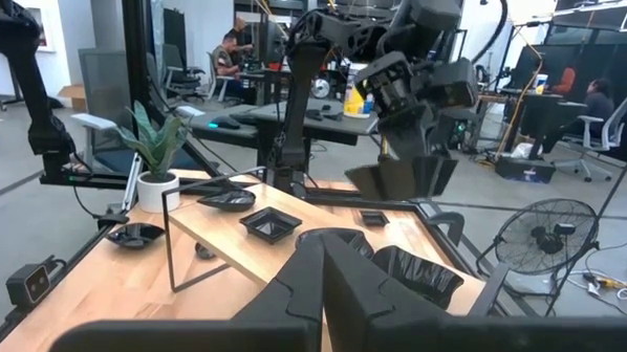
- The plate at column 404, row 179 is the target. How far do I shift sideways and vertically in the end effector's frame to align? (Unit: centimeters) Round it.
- 12 centimetres right; 7 centimetres down.
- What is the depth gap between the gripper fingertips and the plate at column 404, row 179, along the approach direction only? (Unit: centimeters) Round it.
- 26 centimetres.
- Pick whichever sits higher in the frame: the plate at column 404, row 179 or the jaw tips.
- The plate at column 404, row 179.
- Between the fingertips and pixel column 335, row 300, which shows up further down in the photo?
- Pixel column 335, row 300.
